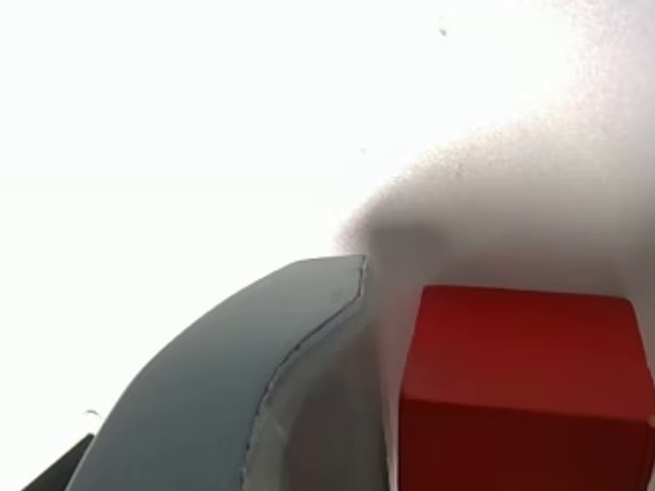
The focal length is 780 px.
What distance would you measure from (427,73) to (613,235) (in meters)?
0.04

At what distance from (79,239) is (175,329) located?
2.8 cm

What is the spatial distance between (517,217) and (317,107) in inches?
1.66

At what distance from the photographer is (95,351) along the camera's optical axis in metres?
0.18

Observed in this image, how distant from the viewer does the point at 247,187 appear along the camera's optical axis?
0.15 m

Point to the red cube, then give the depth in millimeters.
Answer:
(527, 431), 118 millimeters

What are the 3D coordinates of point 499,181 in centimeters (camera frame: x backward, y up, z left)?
(-14.4, 1.2, -3.2)

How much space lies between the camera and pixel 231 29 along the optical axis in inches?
5.65

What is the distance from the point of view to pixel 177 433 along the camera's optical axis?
85 millimetres

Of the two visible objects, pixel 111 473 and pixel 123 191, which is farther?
pixel 123 191

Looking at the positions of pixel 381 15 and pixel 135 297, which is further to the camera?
pixel 135 297

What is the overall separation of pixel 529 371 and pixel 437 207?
38 millimetres

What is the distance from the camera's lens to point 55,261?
0.566 feet

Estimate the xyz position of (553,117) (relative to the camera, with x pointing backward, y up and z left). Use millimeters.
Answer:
(-137, 22, -39)

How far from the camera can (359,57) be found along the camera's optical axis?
0.14 m

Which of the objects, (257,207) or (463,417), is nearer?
(463,417)

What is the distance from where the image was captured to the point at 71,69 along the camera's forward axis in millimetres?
153

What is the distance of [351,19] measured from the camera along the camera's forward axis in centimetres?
13.8
